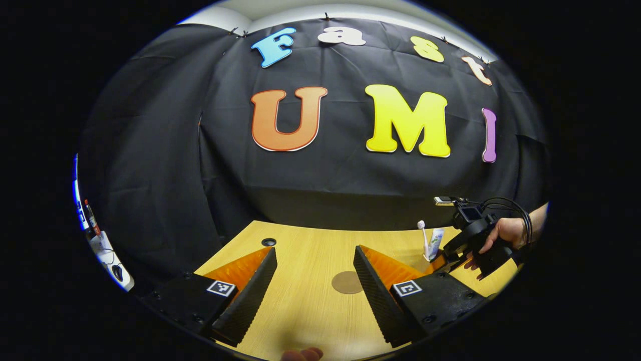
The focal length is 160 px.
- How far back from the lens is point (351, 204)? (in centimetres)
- Somewhere near 59.2 centimetres.
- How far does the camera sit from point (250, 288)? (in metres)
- Somewhere near 0.073 metres.
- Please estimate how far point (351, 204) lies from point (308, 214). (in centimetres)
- Roughly 17.9 centimetres.
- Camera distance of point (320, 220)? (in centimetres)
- I'd estimate 62.9 centimetres.
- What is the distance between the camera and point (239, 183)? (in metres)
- The camera is 0.629 metres from point (239, 183).
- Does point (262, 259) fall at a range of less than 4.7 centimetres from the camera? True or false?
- False
